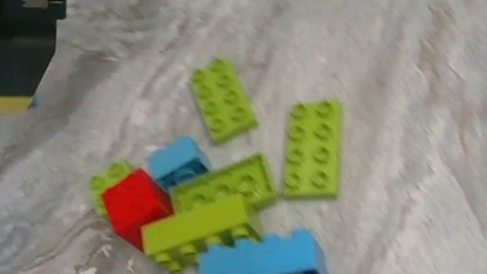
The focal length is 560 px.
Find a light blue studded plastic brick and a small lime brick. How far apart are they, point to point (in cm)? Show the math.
Light blue studded plastic brick: at (287, 263), depth ≈ 28.1 cm
Small lime brick: at (223, 106), depth ≈ 37.6 cm
Difference in the image plane ≈ 9.3 cm
Depth difference = 37.6 − 28.1 = 9.5 cm
Total distance = √(difference in the image plane² + depth difference²) = √(9.3² + 9.5²) = 13.3 cm
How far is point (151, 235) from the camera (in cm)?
32.4
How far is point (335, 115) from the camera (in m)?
0.336
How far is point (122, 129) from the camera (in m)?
0.420
